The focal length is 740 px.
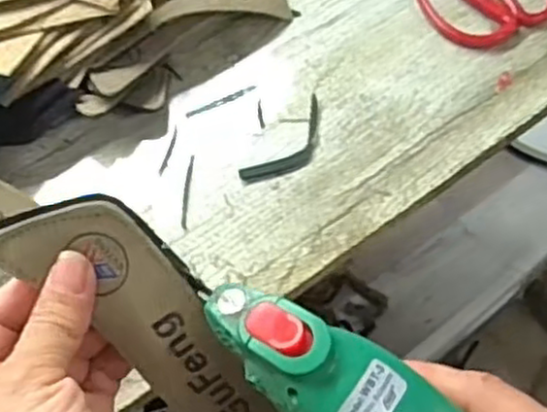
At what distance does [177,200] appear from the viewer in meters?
0.442

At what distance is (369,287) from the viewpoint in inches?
40.08

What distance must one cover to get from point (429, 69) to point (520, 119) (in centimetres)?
7.0

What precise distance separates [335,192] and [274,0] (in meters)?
0.160

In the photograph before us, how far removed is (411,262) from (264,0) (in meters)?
0.608

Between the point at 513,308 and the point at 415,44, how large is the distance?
0.470 m

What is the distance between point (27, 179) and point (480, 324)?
560 mm

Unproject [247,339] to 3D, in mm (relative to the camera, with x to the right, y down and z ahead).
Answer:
(-9, 47, 258)

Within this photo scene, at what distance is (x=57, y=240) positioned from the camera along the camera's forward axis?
0.902 feet

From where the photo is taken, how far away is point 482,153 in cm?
47.2

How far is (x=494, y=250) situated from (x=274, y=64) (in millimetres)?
641

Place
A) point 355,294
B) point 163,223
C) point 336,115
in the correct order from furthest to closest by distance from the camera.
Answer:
1. point 355,294
2. point 336,115
3. point 163,223

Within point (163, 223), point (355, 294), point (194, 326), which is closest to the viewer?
point (194, 326)

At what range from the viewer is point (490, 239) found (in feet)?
3.534

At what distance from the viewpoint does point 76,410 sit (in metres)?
0.237

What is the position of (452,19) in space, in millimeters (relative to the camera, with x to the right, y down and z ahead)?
(129, -134, 534)

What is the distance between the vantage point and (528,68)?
0.513 m

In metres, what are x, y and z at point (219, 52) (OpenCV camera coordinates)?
(-0.037, -0.105, 0.511)

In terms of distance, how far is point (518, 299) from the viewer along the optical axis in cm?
89.2

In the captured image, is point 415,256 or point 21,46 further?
point 415,256

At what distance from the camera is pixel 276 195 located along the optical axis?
44.8 cm

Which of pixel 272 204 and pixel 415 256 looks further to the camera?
pixel 415 256
